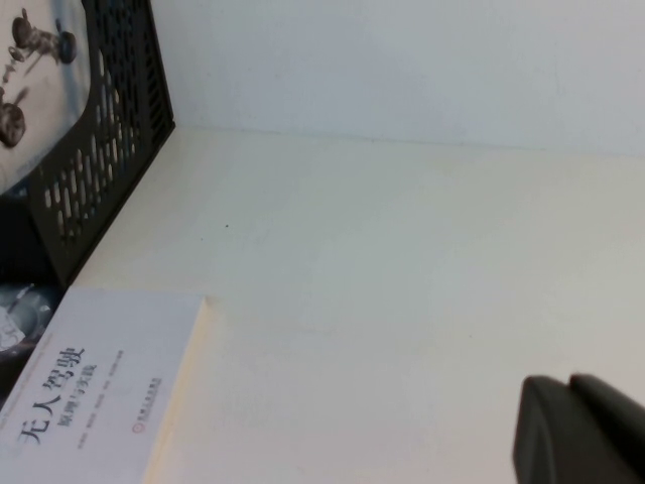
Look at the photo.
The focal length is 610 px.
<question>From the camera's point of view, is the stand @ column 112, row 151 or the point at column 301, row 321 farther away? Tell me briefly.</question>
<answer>The farther one is the stand @ column 112, row 151.</answer>
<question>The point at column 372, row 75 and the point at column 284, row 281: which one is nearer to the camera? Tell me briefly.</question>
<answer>The point at column 284, row 281, I think.</answer>
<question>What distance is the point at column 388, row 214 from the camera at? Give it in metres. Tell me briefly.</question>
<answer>Its depth is about 0.544 m.</answer>
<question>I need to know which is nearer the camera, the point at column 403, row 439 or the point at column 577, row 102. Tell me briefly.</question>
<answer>It's the point at column 403, row 439.</answer>
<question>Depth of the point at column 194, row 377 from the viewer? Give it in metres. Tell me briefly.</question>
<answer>It's roughly 0.413 m from the lens.</answer>
